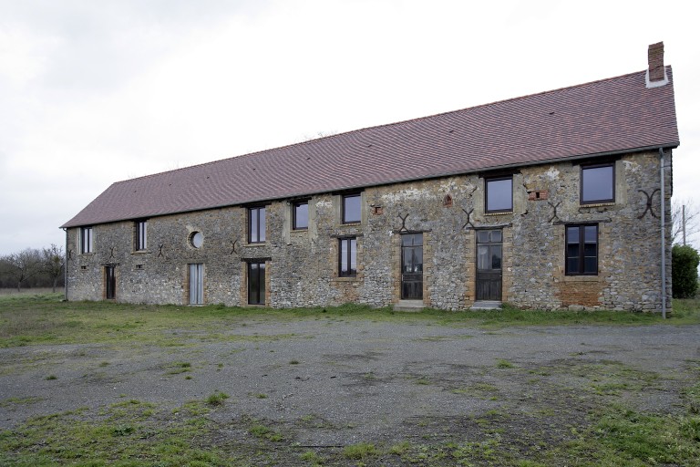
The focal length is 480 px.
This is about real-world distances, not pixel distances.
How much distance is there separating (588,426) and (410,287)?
498 inches

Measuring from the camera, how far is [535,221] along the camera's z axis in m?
14.9

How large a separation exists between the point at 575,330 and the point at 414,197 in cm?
743

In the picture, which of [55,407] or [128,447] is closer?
[128,447]

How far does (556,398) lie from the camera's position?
5395 millimetres

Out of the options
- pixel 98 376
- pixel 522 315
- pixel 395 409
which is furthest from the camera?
pixel 522 315

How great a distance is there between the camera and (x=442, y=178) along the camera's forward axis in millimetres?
16516

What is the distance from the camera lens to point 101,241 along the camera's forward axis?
28.0 m

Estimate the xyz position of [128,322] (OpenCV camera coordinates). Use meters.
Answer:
(-7.28, 2.92, 15.70)

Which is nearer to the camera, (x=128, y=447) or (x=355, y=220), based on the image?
(x=128, y=447)

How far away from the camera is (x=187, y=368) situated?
7488 millimetres

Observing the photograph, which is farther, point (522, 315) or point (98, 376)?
point (522, 315)

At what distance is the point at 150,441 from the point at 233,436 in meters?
0.72

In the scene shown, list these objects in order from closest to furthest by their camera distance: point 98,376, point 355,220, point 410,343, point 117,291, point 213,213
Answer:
point 98,376
point 410,343
point 355,220
point 213,213
point 117,291

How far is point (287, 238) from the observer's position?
65.6 feet

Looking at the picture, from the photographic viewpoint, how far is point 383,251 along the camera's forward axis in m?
17.6

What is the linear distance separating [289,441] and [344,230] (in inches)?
566

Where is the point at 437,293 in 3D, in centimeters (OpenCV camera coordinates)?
(299, 205, 1642)

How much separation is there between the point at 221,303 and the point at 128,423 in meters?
17.4

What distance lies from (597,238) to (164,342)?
1215 centimetres

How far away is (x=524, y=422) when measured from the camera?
15.0 ft

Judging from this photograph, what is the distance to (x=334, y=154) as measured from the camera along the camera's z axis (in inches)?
861

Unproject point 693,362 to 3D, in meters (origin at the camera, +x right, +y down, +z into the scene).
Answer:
(5.12, 1.92, 7.13)
